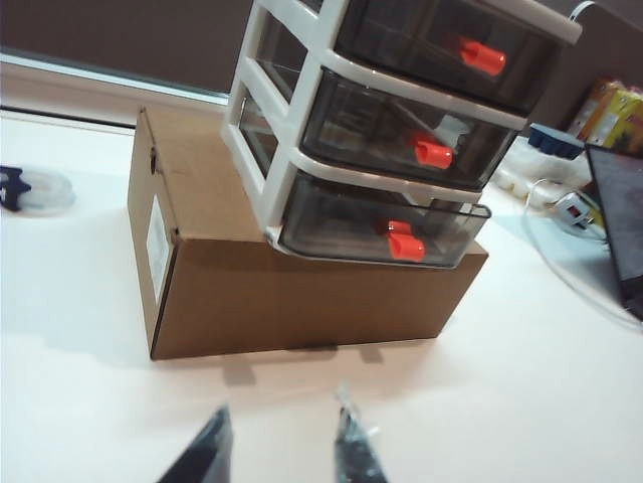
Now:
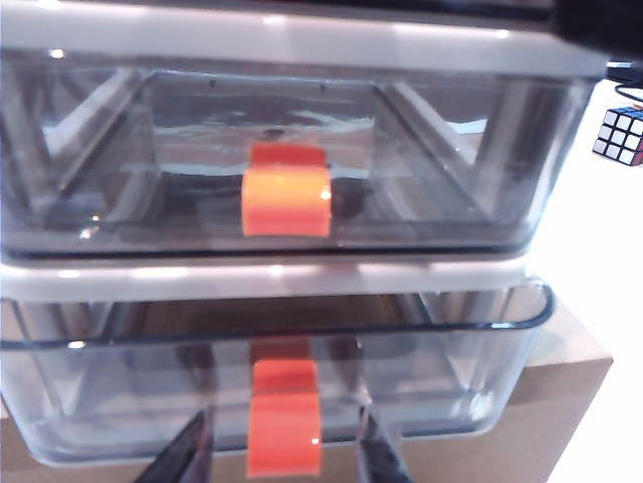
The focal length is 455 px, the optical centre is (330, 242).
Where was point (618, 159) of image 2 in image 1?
hidden
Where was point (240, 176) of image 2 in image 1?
[405, 142]
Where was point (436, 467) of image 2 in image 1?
[404, 305]
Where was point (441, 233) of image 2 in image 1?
[456, 178]
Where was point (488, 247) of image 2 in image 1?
[470, 186]
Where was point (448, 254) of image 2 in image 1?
[456, 187]
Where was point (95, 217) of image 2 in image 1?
[356, 148]
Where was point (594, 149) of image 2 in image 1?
hidden
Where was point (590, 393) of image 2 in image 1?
[476, 271]
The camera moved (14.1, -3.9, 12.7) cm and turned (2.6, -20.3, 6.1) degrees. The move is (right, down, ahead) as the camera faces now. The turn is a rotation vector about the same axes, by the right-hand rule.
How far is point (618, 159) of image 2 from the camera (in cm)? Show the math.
Match in image 1: hidden, so can't triangulate
Depth ≈ 65.0 cm
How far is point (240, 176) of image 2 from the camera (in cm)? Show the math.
Match in image 1: (405, 142)
Lens distortion: small
Corrected for the turn = (405, 142) rotated by (-2.6, 20.3, -6.1) degrees = (575, 135)
Shift in x = 575 − 240 = 335 px
Pixels from centre = 575 − 330 = 245 px
Depth = (focal length × move right − pixels from centre × move ahead) ÷ shift = (455 × 14.1 − 245 × 12.7) ÷ 335 = (6415.5 − 3111.5) ÷ 335 = 3304 ÷ 335 = 9.9 cm
